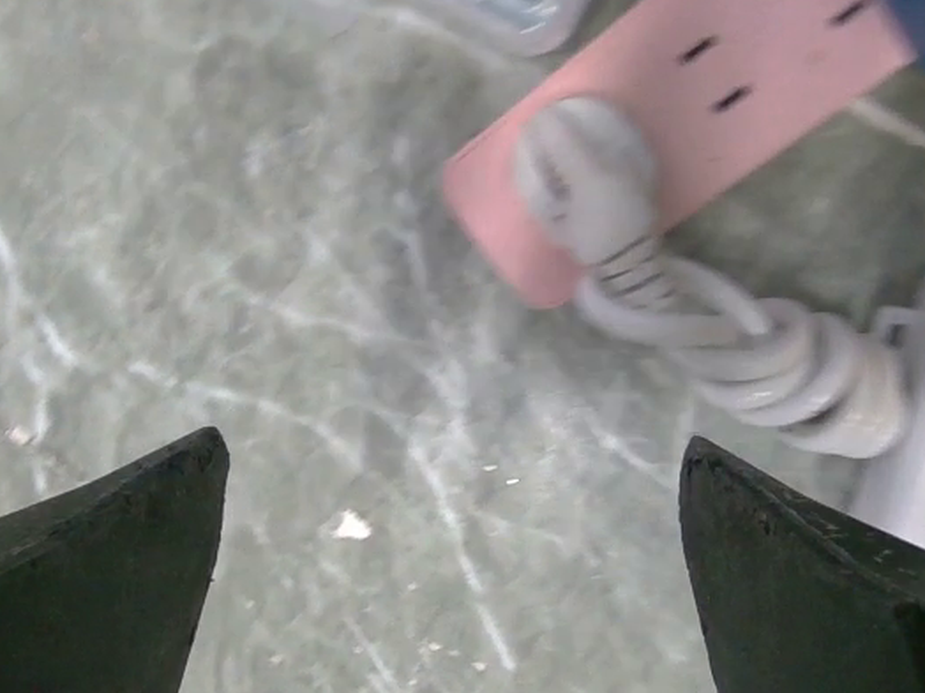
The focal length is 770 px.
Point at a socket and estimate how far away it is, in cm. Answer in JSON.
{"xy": [758, 41], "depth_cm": 16.0}
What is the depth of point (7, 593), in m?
0.081
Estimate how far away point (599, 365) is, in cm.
21.5
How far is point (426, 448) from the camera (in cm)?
23.4
